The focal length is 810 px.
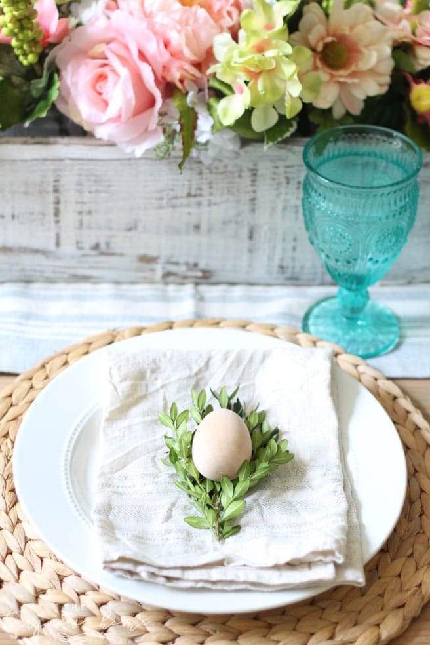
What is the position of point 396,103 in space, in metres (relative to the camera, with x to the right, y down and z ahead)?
(0.20, -0.25, 0.91)

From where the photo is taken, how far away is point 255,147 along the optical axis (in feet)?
2.98

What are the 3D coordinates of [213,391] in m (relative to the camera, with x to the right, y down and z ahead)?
(0.00, 0.06, 0.71)

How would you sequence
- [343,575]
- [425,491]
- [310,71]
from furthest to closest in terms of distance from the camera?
[310,71] > [425,491] > [343,575]

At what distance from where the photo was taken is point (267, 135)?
0.86m

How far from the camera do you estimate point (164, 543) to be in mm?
602

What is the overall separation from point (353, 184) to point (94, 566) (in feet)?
1.77

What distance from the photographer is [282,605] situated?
57 centimetres

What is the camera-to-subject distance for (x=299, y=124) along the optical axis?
0.93m

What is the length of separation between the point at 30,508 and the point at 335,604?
9.7 inches

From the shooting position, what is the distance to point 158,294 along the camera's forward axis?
99 cm

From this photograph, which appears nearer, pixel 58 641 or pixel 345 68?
pixel 58 641

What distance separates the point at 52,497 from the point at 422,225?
1.84ft

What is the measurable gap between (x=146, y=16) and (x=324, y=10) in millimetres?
191

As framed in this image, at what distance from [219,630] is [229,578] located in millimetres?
61

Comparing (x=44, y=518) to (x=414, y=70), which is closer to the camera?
(x=44, y=518)

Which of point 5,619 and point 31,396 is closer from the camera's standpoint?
point 5,619

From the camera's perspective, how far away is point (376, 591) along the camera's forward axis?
0.64m

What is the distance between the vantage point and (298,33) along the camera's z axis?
84 cm

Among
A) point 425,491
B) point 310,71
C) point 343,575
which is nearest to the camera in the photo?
point 343,575

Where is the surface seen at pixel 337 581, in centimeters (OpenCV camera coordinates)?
(9, 18, 58)

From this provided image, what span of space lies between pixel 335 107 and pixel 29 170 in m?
0.35

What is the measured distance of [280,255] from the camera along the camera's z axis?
996 mm
